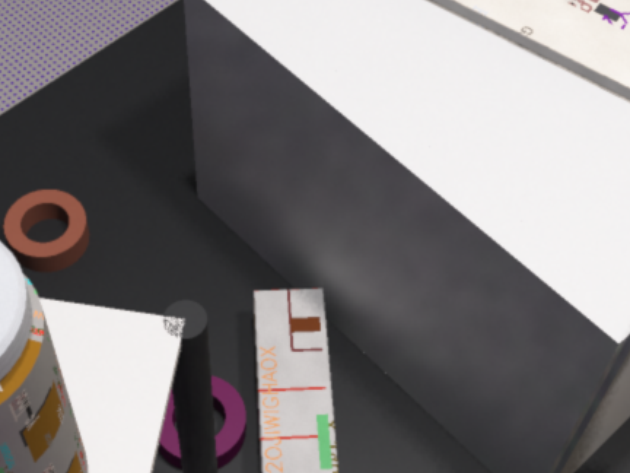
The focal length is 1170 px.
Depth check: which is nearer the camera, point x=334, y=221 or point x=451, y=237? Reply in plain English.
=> In the comparison between point x=334, y=221 and point x=451, y=237, the closer to the camera is point x=451, y=237.
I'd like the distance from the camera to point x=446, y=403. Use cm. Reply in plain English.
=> The depth of point x=446, y=403 is 70 centimeters.
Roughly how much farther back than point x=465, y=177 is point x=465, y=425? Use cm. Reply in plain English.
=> How much farther point x=465, y=425 is than point x=465, y=177 from the camera: 12 centimeters.
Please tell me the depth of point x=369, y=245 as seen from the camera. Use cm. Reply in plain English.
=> The distance from the camera to point x=369, y=245 is 65 centimeters.
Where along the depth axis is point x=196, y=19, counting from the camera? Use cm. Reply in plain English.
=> The camera depth at point x=196, y=19 is 65 centimeters.
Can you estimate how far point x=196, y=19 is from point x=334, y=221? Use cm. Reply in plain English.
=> Point x=196, y=19 lies at a distance from point x=334, y=221 of about 14 centimeters.
